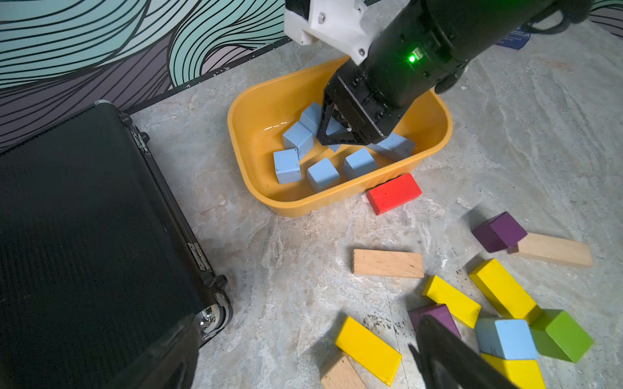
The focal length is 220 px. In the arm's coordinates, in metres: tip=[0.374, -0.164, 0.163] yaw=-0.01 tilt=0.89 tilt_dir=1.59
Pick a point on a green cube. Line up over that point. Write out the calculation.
Green cube: pixel (563, 342)
Spot straight below the gripper: (313, 310)
Error right in the image ≈ 0.227 m
Error up in the image ≈ -0.025 m
Image right, in the arm's axes = (cos(yaw), sin(yaw)) = (cos(-0.01), sin(-0.01)) = (1.000, -0.010)
Image up, in the arm's axes = (-sin(yaw), cos(yaw)) = (0.010, 1.000)
Move = error right × image right + error up × image up = 0.227 × (1.000, -0.010) + (-0.025) × (0.010, 1.000) = (0.227, -0.027) m
New position = tip + move = (0.374, -0.164) + (0.227, -0.027) = (0.601, -0.191) m
Length of the move = √(0.227² + (-0.027)²) = 0.229 m
Already lined up (within 0.02 m)? 0.229 ≥ 0.02, so no
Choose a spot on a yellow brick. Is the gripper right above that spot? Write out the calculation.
Yellow brick: pixel (358, 342)
Spot straight below the gripper: (313, 310)
Error right in the image ≈ 0.044 m
Error up in the image ≈ -0.027 m
Image right, in the arm's axes = (cos(yaw), sin(yaw)) = (cos(-0.01), sin(-0.01)) = (1.000, -0.010)
Image up, in the arm's axes = (-sin(yaw), cos(yaw)) = (0.010, 1.000)
Move = error right × image right + error up × image up = 0.044 × (1.000, -0.010) + (-0.027) × (0.010, 1.000) = (0.044, -0.027) m
New position = tip + move = (0.374, -0.164) + (0.044, -0.027) = (0.418, -0.191) m
Length of the move = √(0.044² + (-0.027)²) = 0.052 m
Lined up (within 0.02 m)? 0.052 ≥ 0.02, so no
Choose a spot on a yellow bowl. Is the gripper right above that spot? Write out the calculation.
Yellow bowl: pixel (269, 106)
Spot straight below the gripper: (313, 310)
Error right in the image ≈ -0.055 m
Error up in the image ≈ 0.238 m
Image right, in the arm's axes = (cos(yaw), sin(yaw)) = (cos(-0.01), sin(-0.01)) = (1.000, -0.010)
Image up, in the arm's axes = (-sin(yaw), cos(yaw)) = (0.010, 1.000)
Move = error right × image right + error up × image up = -0.055 × (1.000, -0.010) + 0.238 × (0.010, 1.000) = (-0.053, 0.239) m
New position = tip + move = (0.374, -0.164) + (-0.053, 0.239) = (0.321, 0.075) m
Length of the move = √((-0.053)² + 0.239²) = 0.245 m
Lined up (within 0.02 m)? 0.245 ≥ 0.02, so no
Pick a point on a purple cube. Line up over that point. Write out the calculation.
Purple cube: pixel (500, 232)
Spot straight below the gripper: (313, 310)
Error right in the image ≈ 0.204 m
Error up in the image ≈ 0.071 m
Image right, in the arm's axes = (cos(yaw), sin(yaw)) = (cos(-0.01), sin(-0.01)) = (1.000, -0.010)
Image up, in the arm's axes = (-sin(yaw), cos(yaw)) = (0.010, 1.000)
Move = error right × image right + error up × image up = 0.204 × (1.000, -0.010) + 0.071 × (0.010, 1.000) = (0.205, 0.069) m
New position = tip + move = (0.374, -0.164) + (0.205, 0.069) = (0.579, -0.095) m
Length of the move = √(0.205² + 0.069²) = 0.216 m
Already lined up (within 0.02 m)? 0.216 ≥ 0.02, so no
